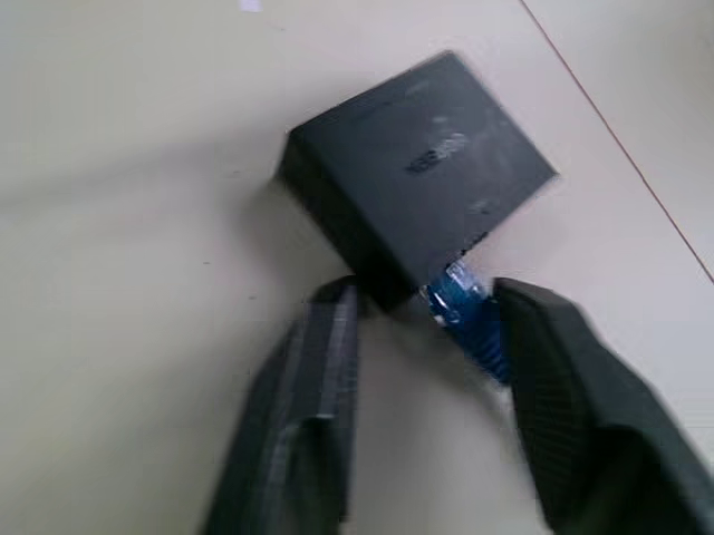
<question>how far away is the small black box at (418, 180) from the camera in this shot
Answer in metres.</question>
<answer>0.098 m</answer>
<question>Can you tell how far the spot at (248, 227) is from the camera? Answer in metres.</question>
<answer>0.103 m</answer>
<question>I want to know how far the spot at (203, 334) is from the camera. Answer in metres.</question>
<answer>0.092 m</answer>
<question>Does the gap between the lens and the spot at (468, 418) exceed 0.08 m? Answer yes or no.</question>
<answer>yes</answer>
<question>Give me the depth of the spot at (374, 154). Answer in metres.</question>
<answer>0.097 m</answer>
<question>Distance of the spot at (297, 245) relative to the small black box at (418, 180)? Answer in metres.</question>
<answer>0.032 m</answer>
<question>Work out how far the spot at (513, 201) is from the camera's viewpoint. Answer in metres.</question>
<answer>0.105 m</answer>
